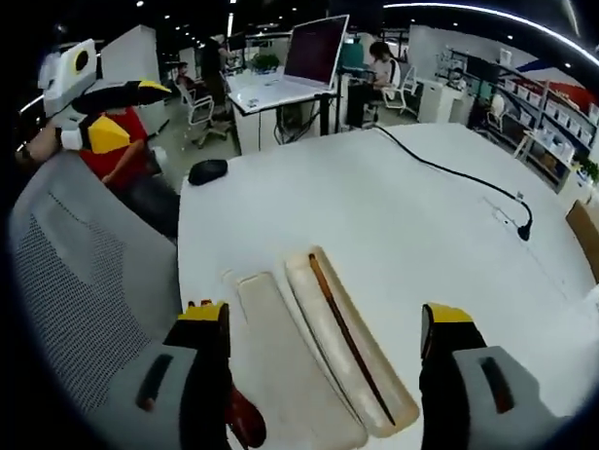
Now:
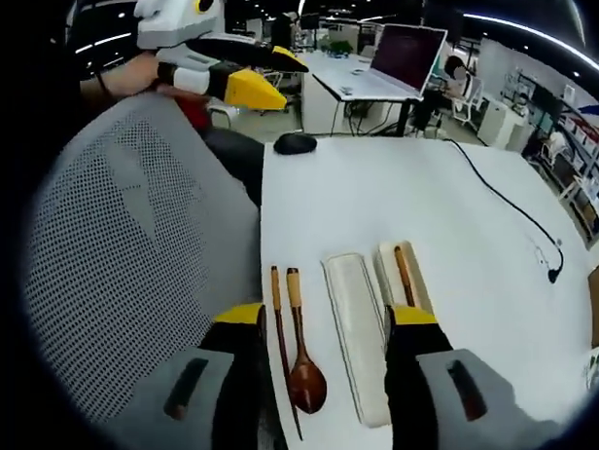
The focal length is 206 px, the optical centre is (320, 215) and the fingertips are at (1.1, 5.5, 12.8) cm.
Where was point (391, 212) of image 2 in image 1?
[305, 218]
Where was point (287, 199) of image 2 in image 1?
[199, 229]
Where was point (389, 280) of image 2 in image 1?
[305, 293]
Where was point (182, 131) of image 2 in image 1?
[91, 185]
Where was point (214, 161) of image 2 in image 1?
[123, 208]
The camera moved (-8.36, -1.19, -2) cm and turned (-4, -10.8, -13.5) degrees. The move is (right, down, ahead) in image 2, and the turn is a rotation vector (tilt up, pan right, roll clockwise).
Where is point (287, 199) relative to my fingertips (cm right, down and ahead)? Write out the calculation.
In image 1: (199, 229)
Lens distortion: too large to triangulate
Depth ≈ 35.9 cm
Right of the camera = (x - centre x) × depth / focal length = (287 - 320) × 35.9 / 206 = -5.8 cm
Down from the camera = (y - centre y) × depth / focal length = (199 - 215) × 35.9 / 206 = -2.8 cm
Offset = (right, down, depth) - fingertips = (-5.8, -2.8, 35.9) - (1.1, 5.5, 12.8) = (-6.9, -8.3, 23.1) cm
If I closed now, would that point be between the fingertips? no
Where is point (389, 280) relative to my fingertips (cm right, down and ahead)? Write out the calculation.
In image 1: (305, 293)
Lens distortion: too large to triangulate
Depth ≈ 25.5 cm
Right of the camera ≈ 9.2 cm
Down from the camera ≈ 8.6 cm
Offset = (right, down, depth) - fingertips = (9.2, 8.6, 25.5) - (1.1, 5.5, 12.8) = (8.1, 3.1, 12.7) cm
If I closed now, would that point be between the fingertips? no
